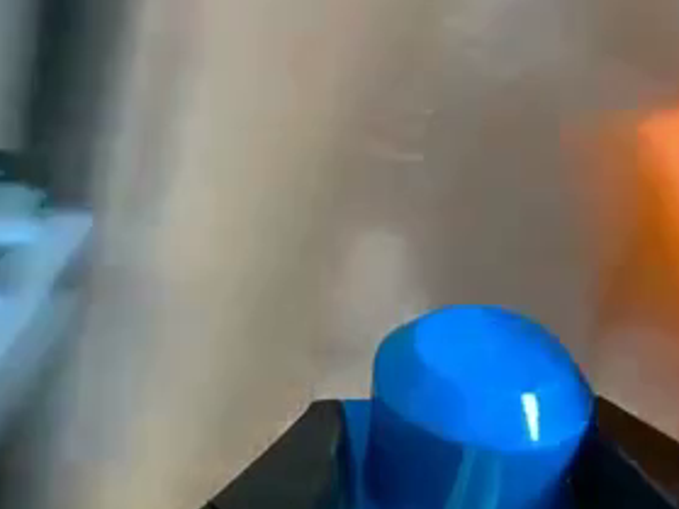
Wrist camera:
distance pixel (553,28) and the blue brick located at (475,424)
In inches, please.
Around 2.5 in.
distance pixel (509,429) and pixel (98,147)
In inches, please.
Around 3.9 in.
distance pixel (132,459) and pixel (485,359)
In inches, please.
Around 4.4 in.
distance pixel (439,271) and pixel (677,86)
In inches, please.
Around 1.8 in.
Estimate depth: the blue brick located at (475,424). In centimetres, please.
Around 7.9 cm.
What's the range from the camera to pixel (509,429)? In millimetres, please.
Around 79 mm.
